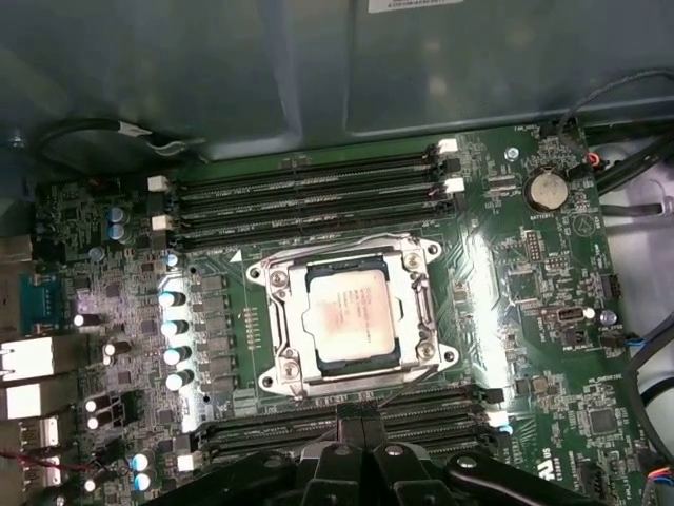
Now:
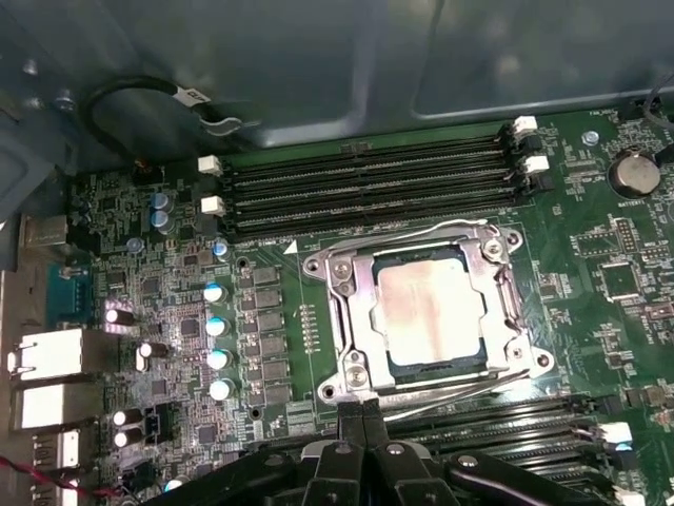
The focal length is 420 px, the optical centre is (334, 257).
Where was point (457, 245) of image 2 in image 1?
[381, 256]
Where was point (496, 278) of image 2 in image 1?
[414, 286]
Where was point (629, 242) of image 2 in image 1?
[535, 253]
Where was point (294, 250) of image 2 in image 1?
[239, 259]
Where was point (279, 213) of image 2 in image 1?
[225, 225]
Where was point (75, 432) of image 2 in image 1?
[54, 418]
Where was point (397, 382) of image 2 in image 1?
[324, 374]
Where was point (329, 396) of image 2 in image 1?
[268, 386]
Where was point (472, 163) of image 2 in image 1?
[401, 179]
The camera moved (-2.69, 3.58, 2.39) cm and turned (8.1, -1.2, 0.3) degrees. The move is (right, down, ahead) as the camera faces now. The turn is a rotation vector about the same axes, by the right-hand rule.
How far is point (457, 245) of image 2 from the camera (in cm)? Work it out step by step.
In image 1: (381, 256)
Lens distortion: small
Without the rotation = (381, 256) rotated by (-8.1, 1.2, -0.3) degrees = (391, 316)
Disparity in y = 316 - 245 = 71 px
Pixels from centre = 316 - 257 = 59 px
Depth = (focal length * move down - pixels from centre * move ahead) / disparity = (420 * 3.58 - 59 * 2.39) / 71 = (1503.6 - 141.01) / 71 = 1362.59 / 71 = 19.2 cm
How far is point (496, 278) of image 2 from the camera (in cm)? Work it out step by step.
In image 1: (414, 286)
Lens distortion: small
Without the rotation = (414, 286) rotated by (-8.1, 1.2, -0.3) degrees = (425, 346)
Disparity in x = 425 - 496 = -71 px
Pixels from centre = 425 - 334 = 91 px
Depth = (focal length * move right - pixels from centre * move ahead) / disparity = (420 * (-2.69) - 91 * 2.39) / (-71) = (-1129.8 - 217.49) / (-71) = -1347.29 / (-71) = 19.0 cm
